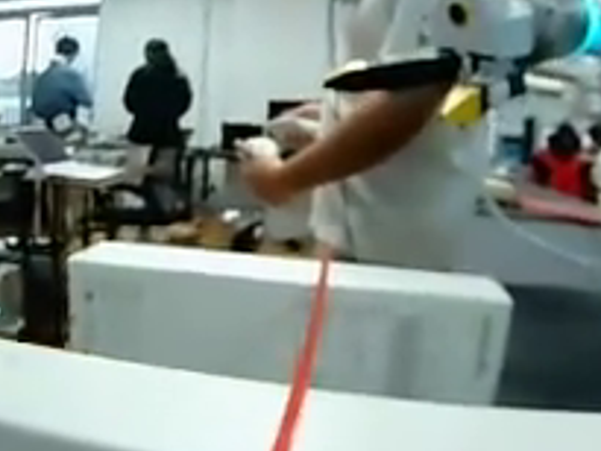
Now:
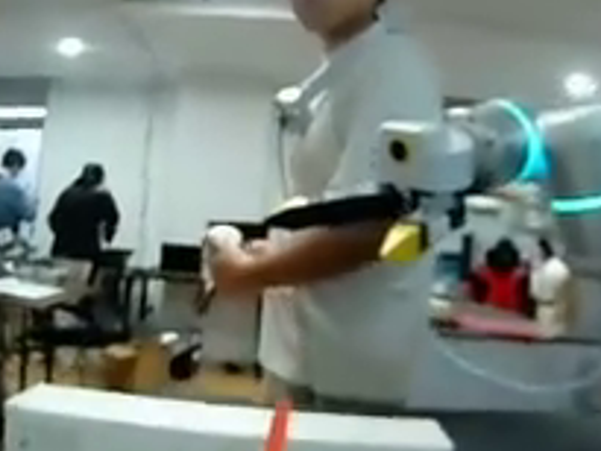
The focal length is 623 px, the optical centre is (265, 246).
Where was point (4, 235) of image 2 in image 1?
[62, 121]
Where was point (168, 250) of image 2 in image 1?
[229, 129]
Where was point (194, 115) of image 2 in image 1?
out of view
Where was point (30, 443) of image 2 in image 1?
[95, 296]
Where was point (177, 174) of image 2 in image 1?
[237, 53]
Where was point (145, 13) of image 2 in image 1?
out of view
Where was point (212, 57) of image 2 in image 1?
out of view
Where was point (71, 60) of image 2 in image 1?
out of view
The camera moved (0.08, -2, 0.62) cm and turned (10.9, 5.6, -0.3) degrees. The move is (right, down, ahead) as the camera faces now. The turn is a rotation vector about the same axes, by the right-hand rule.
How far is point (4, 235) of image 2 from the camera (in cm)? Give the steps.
In image 1: (62, 121)
Lens distortion: too large to triangulate
Depth by eye ≈ 452.6 cm
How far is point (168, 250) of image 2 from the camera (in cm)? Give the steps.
In image 1: (229, 129)
Lens distortion: small
Without the rotation = (229, 129) rotated by (-10.9, -5.6, 0.3) degrees = (169, 248)
Shift in y = 248 - 250 = -2 px, too small to triangulate
Depth by eye ≈ 493.2 cm
